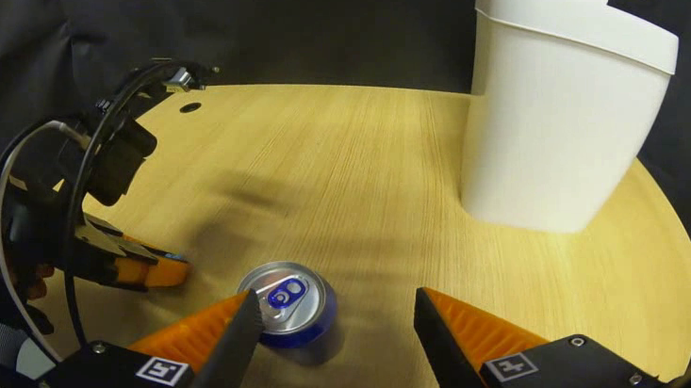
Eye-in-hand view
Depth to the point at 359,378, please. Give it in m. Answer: I'd say 0.22m.
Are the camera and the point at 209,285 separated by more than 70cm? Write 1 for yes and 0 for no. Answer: 0
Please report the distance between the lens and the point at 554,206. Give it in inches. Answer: Around 11in.
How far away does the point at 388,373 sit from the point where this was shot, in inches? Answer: Maybe 9in.
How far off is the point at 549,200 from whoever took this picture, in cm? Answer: Somewhere near 28cm.
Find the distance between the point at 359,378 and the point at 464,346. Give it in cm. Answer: My estimate is 18cm.
